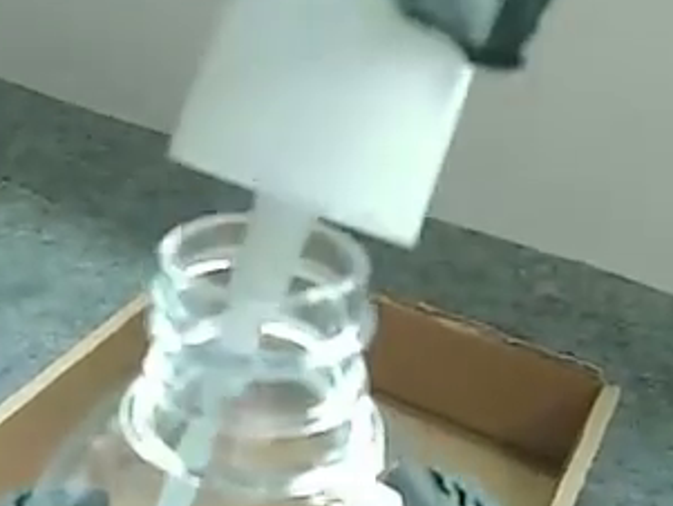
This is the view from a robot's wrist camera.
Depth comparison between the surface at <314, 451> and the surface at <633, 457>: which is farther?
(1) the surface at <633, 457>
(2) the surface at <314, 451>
1
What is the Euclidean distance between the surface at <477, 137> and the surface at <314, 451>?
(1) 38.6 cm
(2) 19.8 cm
1
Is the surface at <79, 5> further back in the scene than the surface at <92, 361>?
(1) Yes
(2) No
1
